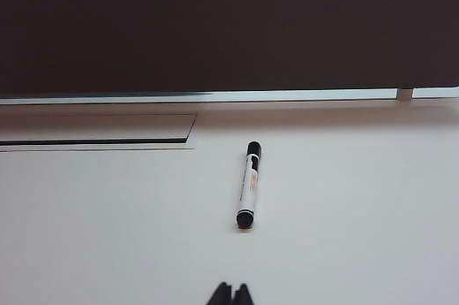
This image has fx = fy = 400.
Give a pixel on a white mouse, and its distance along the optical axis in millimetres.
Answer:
I can't see the white mouse here.
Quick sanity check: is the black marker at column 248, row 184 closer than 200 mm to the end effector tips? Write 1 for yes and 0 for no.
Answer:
0
